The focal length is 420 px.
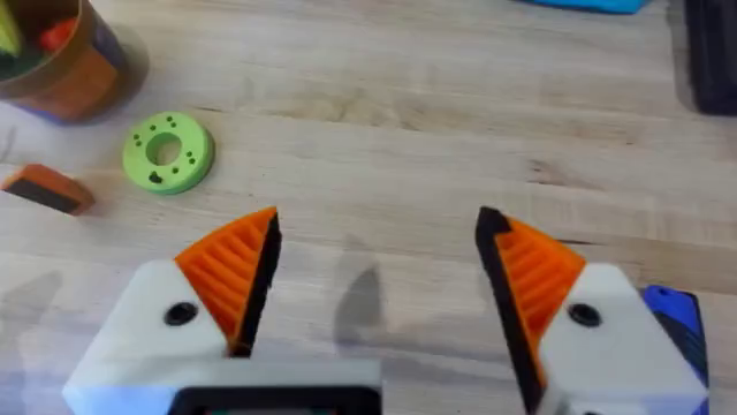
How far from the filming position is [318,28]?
0.499 meters

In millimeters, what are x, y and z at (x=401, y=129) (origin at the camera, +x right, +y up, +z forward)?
(30, 77, 458)

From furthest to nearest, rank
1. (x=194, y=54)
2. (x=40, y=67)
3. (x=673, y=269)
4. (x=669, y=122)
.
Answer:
(x=194, y=54)
(x=669, y=122)
(x=673, y=269)
(x=40, y=67)

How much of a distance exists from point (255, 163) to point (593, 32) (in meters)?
0.413

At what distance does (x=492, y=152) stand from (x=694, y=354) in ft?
0.814

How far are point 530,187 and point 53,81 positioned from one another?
47.4cm

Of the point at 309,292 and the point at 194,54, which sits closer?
the point at 309,292

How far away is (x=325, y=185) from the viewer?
1.447 ft

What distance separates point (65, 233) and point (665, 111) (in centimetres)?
64.8

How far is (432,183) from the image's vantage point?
43.9 cm

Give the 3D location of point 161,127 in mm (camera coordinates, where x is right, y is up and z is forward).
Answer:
(-224, 78, 444)

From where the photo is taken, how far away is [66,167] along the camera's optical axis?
1.489ft

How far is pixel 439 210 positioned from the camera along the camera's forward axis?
430 millimetres

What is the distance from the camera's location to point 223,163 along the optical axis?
45.2 cm

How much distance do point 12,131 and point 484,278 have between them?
1.758 feet

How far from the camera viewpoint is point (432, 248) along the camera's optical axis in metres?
0.419

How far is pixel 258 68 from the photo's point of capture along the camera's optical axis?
485 millimetres

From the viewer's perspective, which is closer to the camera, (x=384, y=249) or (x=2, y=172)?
(x=384, y=249)

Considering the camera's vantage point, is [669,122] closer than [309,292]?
No

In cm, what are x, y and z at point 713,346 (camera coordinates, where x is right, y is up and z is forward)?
(31.2, -13.4, 38.6)

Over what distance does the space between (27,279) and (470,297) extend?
1.442 feet

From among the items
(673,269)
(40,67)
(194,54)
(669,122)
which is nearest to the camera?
(40,67)

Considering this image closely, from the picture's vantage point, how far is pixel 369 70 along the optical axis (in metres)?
0.480
